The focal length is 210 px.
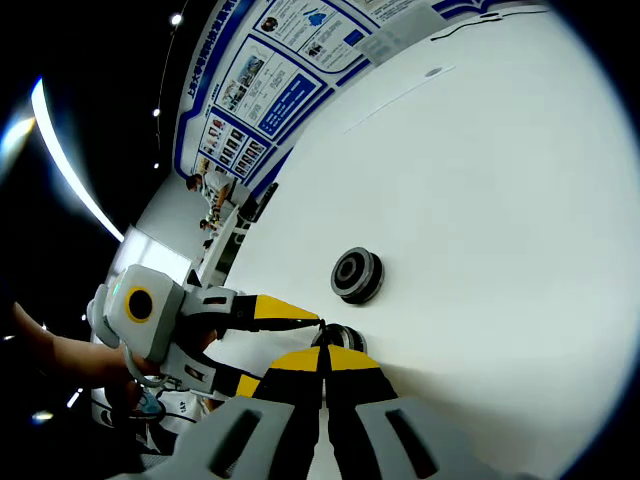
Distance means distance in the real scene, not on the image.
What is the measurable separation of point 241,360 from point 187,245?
14.107 ft

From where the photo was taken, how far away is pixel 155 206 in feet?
11.140

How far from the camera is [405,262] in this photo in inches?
5.70

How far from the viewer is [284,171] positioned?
740 mm

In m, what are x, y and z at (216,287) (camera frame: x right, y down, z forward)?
(-0.093, 0.035, 0.165)

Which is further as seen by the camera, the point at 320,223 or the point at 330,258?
the point at 320,223

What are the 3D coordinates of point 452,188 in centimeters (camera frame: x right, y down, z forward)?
(10.0, -4.6, 13.8)

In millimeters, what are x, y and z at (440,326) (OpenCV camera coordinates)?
(66, 45, 101)

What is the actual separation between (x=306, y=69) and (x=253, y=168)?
1.924 m

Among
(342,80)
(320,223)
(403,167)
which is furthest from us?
(342,80)

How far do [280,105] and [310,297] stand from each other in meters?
2.549

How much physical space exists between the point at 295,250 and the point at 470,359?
26.0cm

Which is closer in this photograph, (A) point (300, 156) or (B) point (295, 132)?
(A) point (300, 156)

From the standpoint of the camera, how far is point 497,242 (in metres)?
0.093

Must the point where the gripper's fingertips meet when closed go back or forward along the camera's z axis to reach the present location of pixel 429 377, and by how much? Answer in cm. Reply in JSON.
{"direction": "back", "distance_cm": 3.7}

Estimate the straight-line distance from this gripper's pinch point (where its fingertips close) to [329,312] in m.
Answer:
0.056

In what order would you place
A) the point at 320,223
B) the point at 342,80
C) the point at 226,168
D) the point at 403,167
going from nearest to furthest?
the point at 403,167 → the point at 320,223 → the point at 342,80 → the point at 226,168

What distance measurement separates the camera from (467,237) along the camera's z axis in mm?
112

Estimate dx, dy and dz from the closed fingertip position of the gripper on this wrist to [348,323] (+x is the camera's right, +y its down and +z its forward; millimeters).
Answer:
(15, -2, 32)

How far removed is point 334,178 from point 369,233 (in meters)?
0.167

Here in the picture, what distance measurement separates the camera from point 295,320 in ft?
0.453

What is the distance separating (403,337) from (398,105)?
35.8 centimetres

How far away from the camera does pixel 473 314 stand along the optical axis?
8.8cm

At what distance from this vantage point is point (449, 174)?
0.146 metres

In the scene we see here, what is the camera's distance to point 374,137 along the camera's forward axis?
29.4 centimetres

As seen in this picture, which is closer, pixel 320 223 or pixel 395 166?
pixel 395 166

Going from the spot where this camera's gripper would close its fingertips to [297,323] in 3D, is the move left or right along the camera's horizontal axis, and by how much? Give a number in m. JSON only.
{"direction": "left", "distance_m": 0.022}
